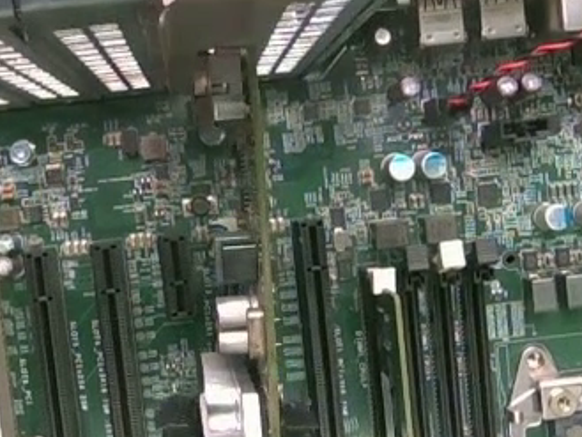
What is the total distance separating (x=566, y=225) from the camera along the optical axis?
0.731ft

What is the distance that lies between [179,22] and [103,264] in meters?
0.10

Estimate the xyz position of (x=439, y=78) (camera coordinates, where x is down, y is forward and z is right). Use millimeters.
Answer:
(-43, 222, 46)

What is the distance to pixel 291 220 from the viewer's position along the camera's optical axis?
0.714 ft

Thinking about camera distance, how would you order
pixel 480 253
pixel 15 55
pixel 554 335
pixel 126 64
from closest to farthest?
pixel 15 55, pixel 126 64, pixel 480 253, pixel 554 335

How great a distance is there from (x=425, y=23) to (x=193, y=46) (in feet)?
0.28

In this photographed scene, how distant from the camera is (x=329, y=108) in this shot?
21.9cm

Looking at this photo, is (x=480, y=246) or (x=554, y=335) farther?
(x=554, y=335)

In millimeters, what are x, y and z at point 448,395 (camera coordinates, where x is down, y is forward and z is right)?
(56, 226, 49)

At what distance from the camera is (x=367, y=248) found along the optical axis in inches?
8.74

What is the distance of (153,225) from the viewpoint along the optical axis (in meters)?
0.21

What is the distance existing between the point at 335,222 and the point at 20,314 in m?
0.10

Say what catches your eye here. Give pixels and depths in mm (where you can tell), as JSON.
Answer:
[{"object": "gpu", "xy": [245, 361]}, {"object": "motherboard", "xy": [89, 183], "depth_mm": 211}]

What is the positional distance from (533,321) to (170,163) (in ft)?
0.41

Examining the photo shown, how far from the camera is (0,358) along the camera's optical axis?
0.21 metres

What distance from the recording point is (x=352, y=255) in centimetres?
22.2

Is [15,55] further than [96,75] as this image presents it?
No

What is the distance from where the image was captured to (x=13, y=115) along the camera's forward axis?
207 millimetres
